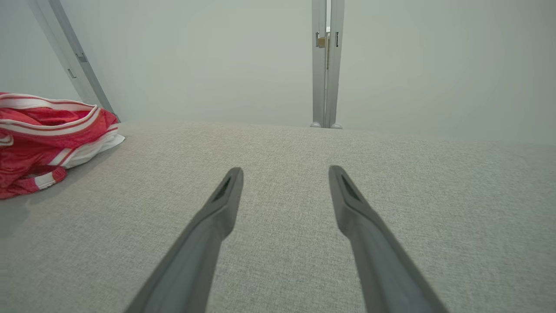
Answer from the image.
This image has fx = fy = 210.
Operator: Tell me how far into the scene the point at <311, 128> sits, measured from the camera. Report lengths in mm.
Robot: about 416 mm
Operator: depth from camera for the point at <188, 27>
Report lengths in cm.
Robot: about 66.9 cm
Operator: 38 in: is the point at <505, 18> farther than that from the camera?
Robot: no
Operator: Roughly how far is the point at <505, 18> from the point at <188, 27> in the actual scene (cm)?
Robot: about 81.4 cm
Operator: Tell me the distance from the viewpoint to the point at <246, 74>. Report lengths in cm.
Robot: about 69.3 cm
